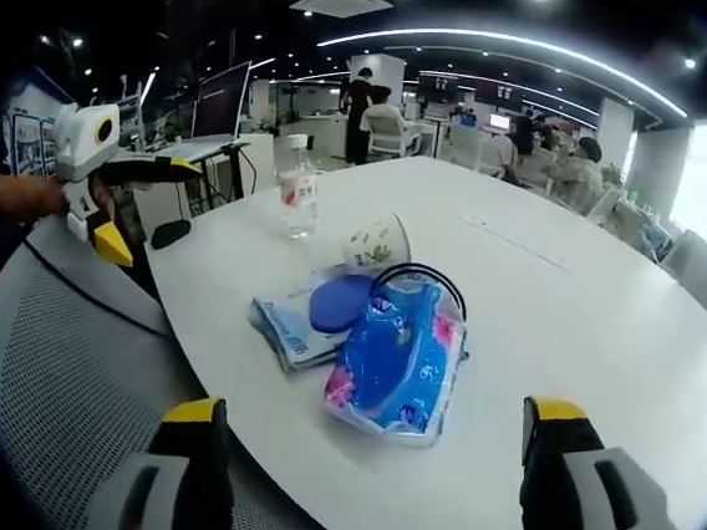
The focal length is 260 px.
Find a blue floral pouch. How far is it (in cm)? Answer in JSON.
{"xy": [395, 375], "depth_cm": 19.9}
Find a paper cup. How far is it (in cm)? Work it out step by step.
Location: (377, 245)
Edges: (343, 258), (406, 235)
Apparent span = √((406 - 343)² + (258 - 235)²) = 67 px
True span ≈ 8.3 cm
Depth = focal length × true span / apparent span = 260 × 8.3 / 67 = 32.2 cm
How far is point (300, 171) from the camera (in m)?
0.372
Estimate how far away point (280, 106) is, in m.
4.217
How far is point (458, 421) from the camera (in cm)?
21.5
